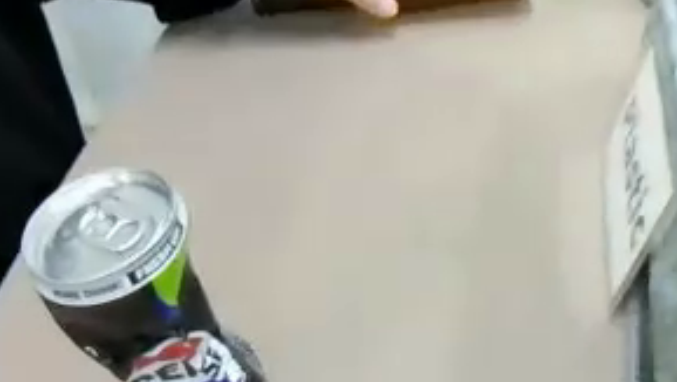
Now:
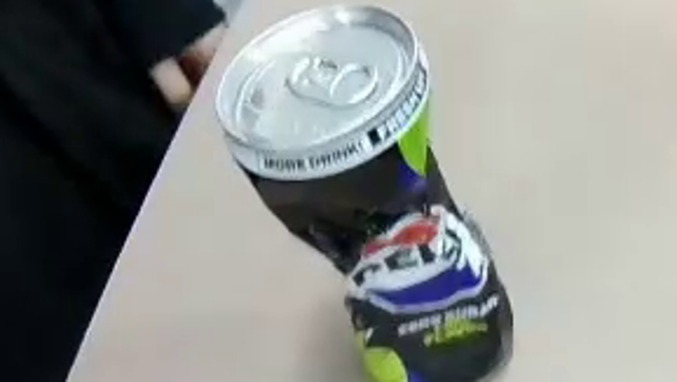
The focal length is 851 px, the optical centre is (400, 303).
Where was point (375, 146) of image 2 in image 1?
[134, 284]
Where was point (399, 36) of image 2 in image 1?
[167, 195]
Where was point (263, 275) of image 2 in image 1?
[83, 378]
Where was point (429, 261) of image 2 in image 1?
[193, 374]
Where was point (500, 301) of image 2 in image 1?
out of view
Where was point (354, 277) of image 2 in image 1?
out of view
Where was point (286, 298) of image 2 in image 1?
out of view
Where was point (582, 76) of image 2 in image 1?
[370, 220]
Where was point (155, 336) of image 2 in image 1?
out of view
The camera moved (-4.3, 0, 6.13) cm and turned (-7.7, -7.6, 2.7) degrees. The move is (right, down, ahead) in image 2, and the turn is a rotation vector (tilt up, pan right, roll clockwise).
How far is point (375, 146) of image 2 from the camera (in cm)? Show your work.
Same point in image 1: (134, 284)
Lens distortion: too large to triangulate
Depth by eye ≈ 19.8 cm
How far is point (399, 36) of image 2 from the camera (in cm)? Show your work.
Same point in image 1: (167, 195)
Lens distortion: too large to triangulate
Depth by eye ≈ 21.1 cm
